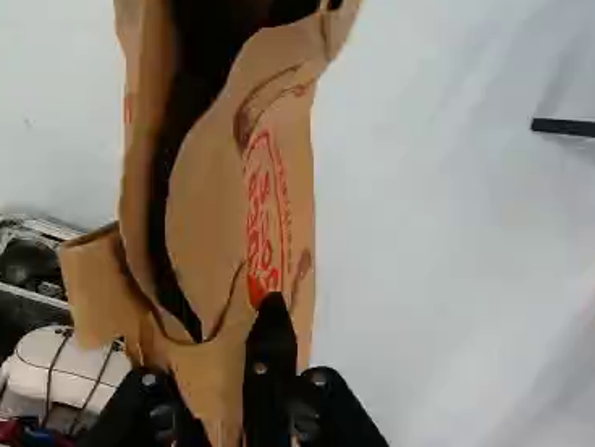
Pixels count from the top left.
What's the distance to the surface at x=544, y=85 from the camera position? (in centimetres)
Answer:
92.8 centimetres.
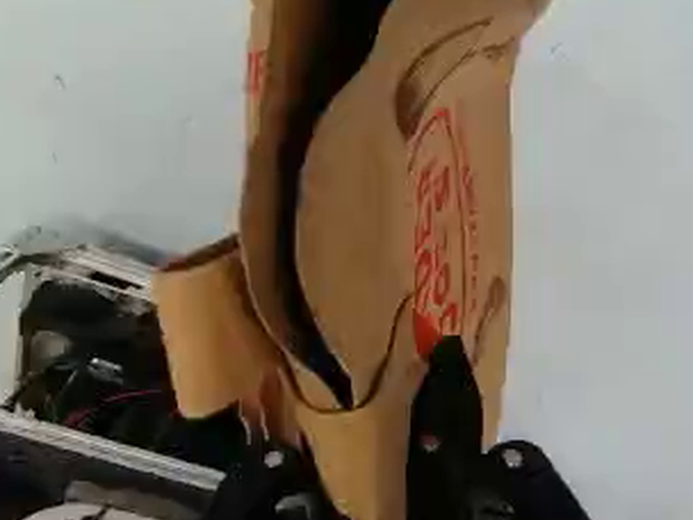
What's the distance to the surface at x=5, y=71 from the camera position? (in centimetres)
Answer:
65.3 centimetres.
